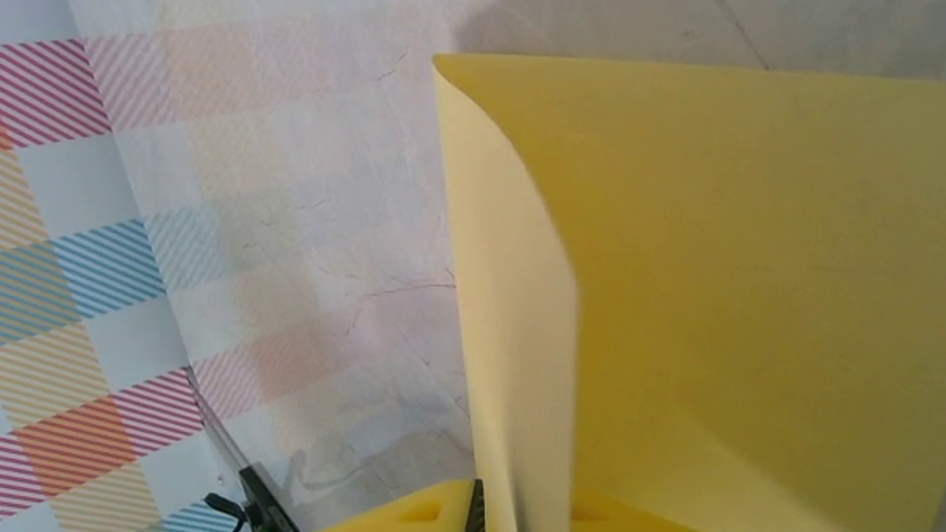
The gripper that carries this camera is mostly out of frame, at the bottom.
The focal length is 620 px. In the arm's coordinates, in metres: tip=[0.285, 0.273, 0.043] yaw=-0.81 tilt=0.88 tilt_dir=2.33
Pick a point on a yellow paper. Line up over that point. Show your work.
Yellow paper: at (756, 370)
Where the gripper would land: (612, 439)
Gap right in the image ≈ 0.021 m
Gap up in the image ≈ 0.023 m
Image right, in the arm's axes = (cos(yaw), sin(yaw)) = (cos(-0.81), sin(-0.81)) = (0.689, -0.724)
Image up, in the arm's axes = (-sin(yaw), cos(yaw)) = (0.724, 0.689)
Move = gap right · image right + gap up · image up = 0.021 · (0.689, -0.724) + 0.023 · (0.724, 0.689) = (0.031, 0.001) m
Goal = tip + move = (0.285, 0.273) + (0.031, 0.001) = (0.316, 0.274) m
Length of the move = √(0.031² + 0.001²) = 0.031 m
Lined up to begin with (within 0.02 m)? 0.031 ≥ 0.02, so no
